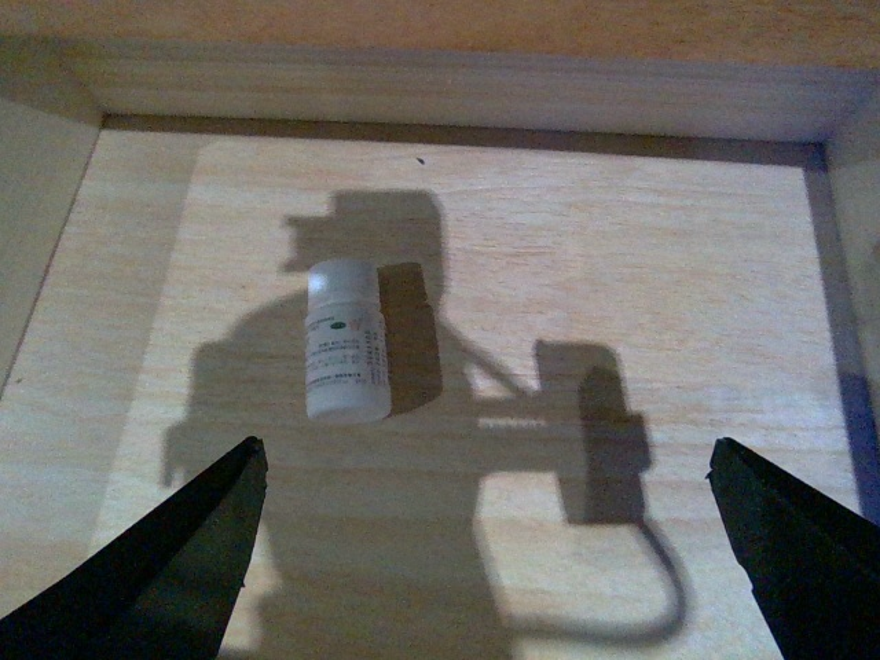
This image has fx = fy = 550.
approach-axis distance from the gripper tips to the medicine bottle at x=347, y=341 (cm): 8.6
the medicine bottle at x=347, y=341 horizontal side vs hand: left
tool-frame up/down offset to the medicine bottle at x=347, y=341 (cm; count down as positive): 2.6
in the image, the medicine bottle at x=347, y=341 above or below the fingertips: above
